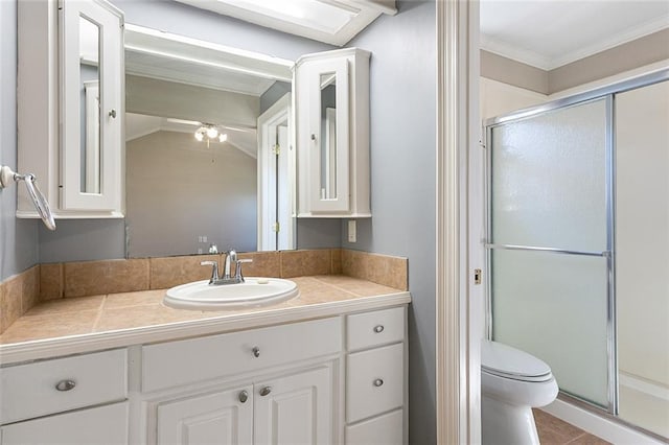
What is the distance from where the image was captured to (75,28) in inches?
47.2

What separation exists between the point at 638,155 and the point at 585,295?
1.05m

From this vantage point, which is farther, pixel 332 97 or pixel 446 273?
pixel 332 97

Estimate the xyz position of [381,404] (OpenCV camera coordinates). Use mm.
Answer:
(188, 737, 1383)

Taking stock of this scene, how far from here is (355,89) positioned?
1686 mm

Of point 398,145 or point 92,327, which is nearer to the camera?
point 92,327

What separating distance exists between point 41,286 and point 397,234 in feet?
4.68

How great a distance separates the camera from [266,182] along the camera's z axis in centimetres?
179

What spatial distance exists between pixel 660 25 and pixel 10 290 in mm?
3492

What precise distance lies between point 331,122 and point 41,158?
46.2 inches

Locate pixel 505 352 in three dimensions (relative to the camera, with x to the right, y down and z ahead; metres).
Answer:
(0.91, 0.69, 1.82)

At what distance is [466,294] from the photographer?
4.08 feet

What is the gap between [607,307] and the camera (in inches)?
73.7

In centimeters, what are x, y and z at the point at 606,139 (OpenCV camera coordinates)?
(149, -45, 187)

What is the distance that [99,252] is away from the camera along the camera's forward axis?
1413mm

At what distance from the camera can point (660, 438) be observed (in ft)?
5.58

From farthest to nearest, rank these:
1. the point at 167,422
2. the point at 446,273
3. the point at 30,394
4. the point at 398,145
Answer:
the point at 398,145 → the point at 446,273 → the point at 167,422 → the point at 30,394

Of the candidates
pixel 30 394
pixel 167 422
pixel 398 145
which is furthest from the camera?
pixel 398 145

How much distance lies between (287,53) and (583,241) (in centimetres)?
196

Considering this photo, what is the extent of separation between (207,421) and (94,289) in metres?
0.75

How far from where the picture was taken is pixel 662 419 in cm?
194

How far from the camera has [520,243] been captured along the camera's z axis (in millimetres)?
2256

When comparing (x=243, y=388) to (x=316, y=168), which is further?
(x=316, y=168)
